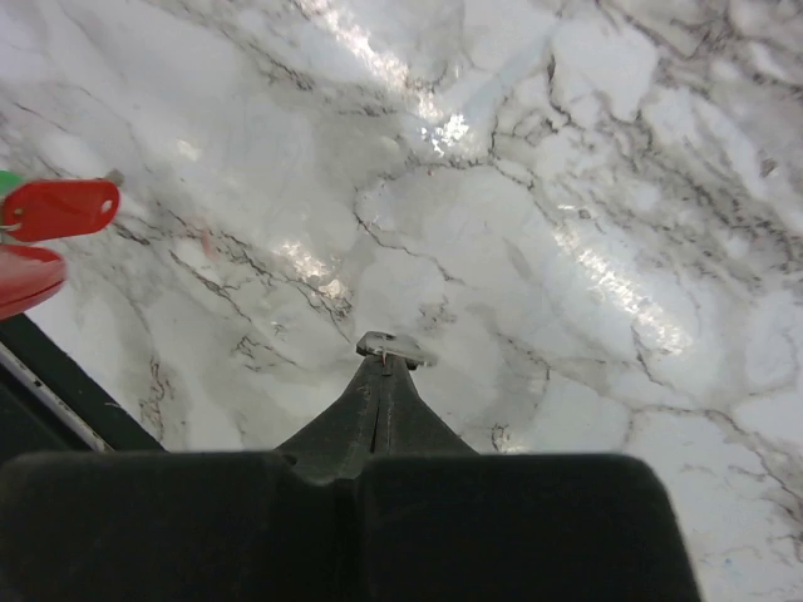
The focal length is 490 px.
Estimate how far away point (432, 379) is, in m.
0.217
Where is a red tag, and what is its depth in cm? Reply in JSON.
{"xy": [48, 210], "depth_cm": 17.3}
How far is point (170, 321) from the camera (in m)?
0.227
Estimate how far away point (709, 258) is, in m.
0.196
